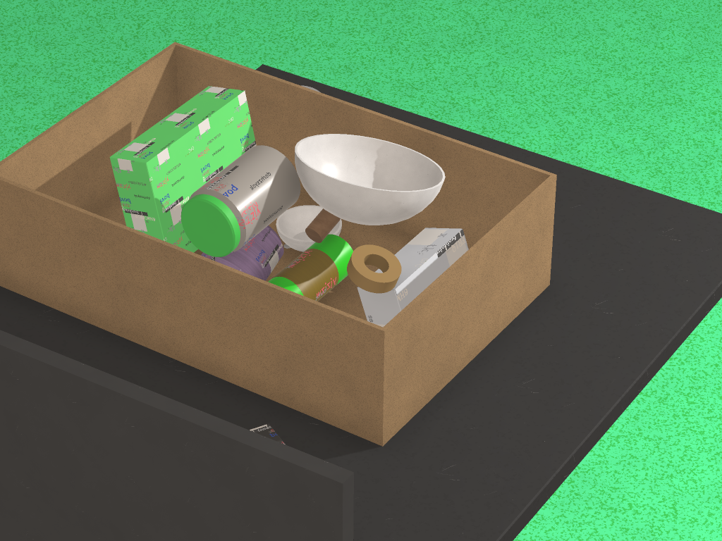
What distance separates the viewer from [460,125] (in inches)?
189.60

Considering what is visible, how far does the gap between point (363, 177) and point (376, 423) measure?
1.337 feet

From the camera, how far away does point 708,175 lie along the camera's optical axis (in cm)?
467.3

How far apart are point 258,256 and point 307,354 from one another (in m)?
0.23

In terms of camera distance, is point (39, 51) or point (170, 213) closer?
point (170, 213)

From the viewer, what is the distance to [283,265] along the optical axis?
3223 mm

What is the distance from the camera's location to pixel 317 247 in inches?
124.07

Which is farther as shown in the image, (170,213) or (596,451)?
(596,451)

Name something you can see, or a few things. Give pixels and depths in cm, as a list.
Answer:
- box [180, 160]: 317.3 cm
- jar [240, 201]: 301.1 cm

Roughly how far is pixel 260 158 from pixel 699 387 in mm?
1315

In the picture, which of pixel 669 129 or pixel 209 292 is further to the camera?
pixel 669 129

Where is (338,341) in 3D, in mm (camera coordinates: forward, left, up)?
(2876, 27, -83)

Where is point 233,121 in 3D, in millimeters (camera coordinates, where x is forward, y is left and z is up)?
(3251, 169, 197)

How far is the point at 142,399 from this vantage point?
244.7 cm

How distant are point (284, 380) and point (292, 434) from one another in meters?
0.07

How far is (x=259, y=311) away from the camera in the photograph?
2927mm

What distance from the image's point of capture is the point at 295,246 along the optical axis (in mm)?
3215

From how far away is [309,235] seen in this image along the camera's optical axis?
3.16 m
